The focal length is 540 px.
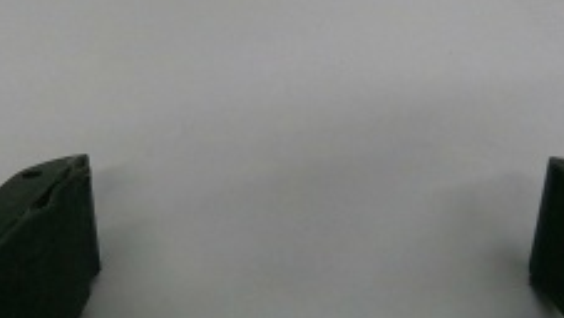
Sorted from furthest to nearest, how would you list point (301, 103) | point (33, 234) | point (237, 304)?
point (301, 103), point (237, 304), point (33, 234)

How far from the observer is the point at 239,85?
0.127 meters

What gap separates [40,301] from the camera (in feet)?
0.239

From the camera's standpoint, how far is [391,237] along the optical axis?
0.363ft

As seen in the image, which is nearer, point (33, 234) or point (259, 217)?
point (33, 234)

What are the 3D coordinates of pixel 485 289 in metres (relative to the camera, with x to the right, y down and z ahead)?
(0.039, 0.025, 0.106)

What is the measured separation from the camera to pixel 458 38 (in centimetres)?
13.4

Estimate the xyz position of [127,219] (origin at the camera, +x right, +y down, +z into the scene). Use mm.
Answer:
(-32, 13, 112)

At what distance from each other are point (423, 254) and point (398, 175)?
0.018 m

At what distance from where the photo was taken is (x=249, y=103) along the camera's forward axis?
0.411ft

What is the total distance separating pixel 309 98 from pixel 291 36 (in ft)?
0.062

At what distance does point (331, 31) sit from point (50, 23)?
72mm

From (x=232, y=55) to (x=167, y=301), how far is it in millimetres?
61

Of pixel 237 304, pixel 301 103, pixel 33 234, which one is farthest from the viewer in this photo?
pixel 301 103

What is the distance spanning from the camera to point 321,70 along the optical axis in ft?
0.425

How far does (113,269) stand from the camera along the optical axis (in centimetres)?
10.7

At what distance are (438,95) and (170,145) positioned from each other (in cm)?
6.3

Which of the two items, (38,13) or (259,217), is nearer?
(259,217)

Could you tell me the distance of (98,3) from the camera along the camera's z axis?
139 mm

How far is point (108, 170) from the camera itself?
117 mm

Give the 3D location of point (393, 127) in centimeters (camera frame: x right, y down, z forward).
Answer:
(2.5, -0.7, 12.2)

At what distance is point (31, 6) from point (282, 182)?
0.273ft

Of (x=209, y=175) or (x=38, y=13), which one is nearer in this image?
(x=209, y=175)
